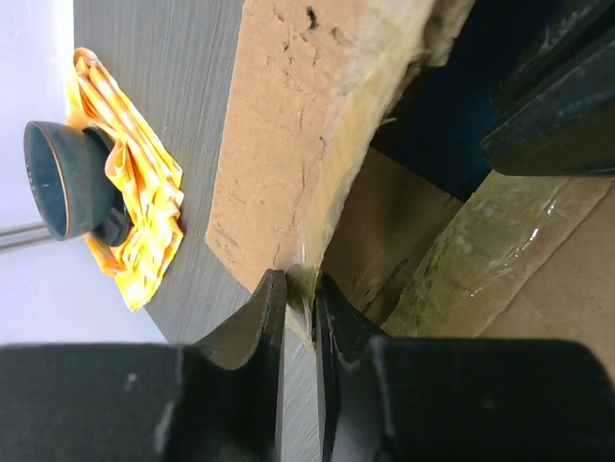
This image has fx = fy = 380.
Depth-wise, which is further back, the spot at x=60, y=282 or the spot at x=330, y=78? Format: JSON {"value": "spot at x=60, y=282"}
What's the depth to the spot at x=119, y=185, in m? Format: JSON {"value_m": 0.386}
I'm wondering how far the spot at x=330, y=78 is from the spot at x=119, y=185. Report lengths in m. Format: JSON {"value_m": 0.343}
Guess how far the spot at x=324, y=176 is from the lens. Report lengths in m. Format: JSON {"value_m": 0.118}
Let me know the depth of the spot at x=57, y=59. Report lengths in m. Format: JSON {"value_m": 0.503}
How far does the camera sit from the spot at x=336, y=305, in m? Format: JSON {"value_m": 0.105}
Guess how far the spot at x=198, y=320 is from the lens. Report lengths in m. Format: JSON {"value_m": 0.432}
